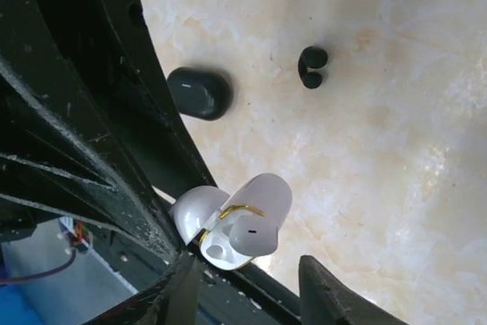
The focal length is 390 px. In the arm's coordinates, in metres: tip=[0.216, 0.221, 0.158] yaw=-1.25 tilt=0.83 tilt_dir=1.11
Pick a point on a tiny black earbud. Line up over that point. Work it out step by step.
Tiny black earbud: pixel (312, 60)
Where the gripper would land: (248, 263)
Offset right in the picture ≈ -0.053 m (measured in the arm's xy plane; from this camera angle, the point appears right of the landing spot)
Offset up in the picture ≈ 0.080 m
Picture right, in the arm's axes = (cos(yaw), sin(yaw)) = (cos(-1.25), sin(-1.25)) = (0.315, -0.949)
Picture up, in the arm's axes = (-sin(yaw), cos(yaw)) = (0.949, 0.315)
Move = offset right · picture right + offset up · picture up = -0.053 · (0.315, -0.949) + 0.080 · (0.949, 0.315) = (0.059, 0.075) m
New position = tip + move = (0.216, 0.221) + (0.059, 0.075) = (0.275, 0.296) m
Length of the move = √(0.059² + 0.075²) = 0.095 m
Lined up before the move (within 0.02 m)? 0.095 ≥ 0.02, so no
